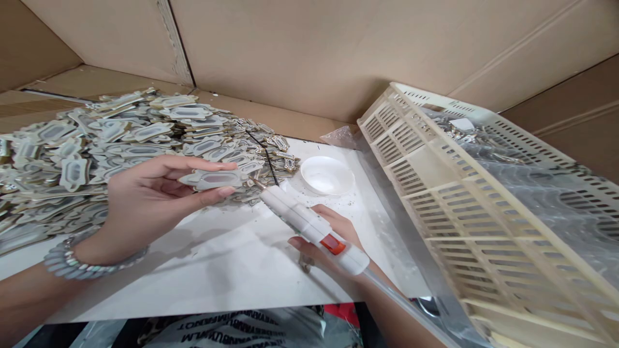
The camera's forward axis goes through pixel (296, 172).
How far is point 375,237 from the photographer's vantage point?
11.27 inches

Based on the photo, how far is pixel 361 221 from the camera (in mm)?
302

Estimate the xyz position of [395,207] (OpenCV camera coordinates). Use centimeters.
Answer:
(22.9, 10.7, 35.0)

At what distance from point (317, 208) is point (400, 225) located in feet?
0.805

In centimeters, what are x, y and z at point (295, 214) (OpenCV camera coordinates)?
(0.0, 4.5, 12.3)

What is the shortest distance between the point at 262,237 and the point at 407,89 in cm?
54.2

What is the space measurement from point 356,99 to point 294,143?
0.273 meters

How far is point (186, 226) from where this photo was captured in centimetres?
22.0

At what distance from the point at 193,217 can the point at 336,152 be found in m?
0.368

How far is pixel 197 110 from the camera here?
8.63 inches

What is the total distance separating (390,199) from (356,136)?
10.49 inches

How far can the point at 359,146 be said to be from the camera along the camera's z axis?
1.499 ft

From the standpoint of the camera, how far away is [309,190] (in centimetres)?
31.8

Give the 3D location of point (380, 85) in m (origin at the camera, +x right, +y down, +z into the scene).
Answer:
(0.239, -0.321, 0.425)

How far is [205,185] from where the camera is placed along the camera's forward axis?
0.128 m

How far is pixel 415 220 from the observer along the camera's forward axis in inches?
10.66

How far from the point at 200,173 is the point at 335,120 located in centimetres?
52.8

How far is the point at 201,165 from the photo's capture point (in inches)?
4.85
